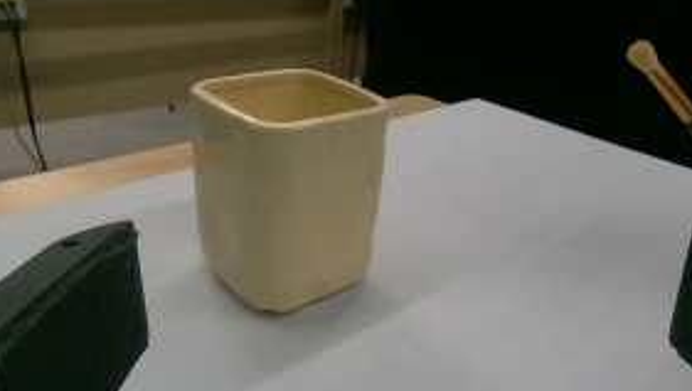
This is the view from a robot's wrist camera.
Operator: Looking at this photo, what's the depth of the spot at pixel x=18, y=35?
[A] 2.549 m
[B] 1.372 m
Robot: B
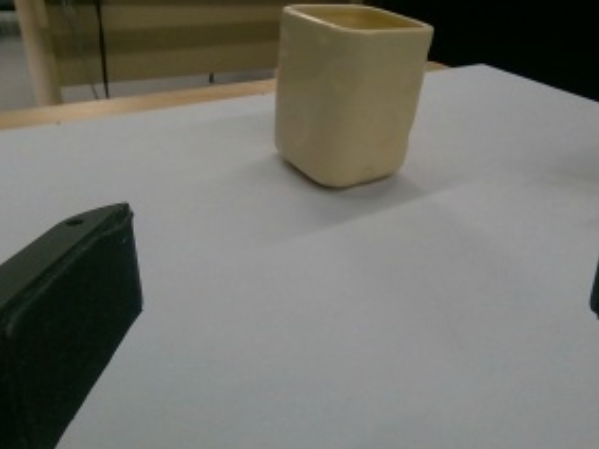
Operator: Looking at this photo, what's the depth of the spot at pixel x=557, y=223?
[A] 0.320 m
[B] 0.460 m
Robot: A
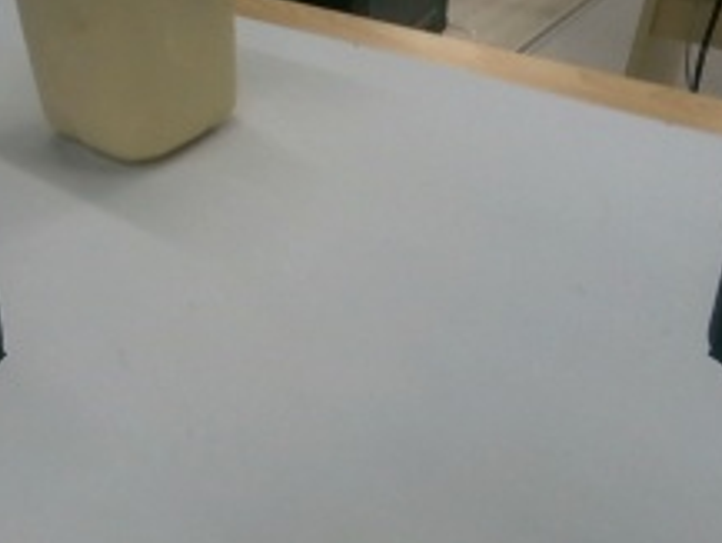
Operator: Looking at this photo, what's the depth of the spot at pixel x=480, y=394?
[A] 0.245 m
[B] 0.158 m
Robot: A
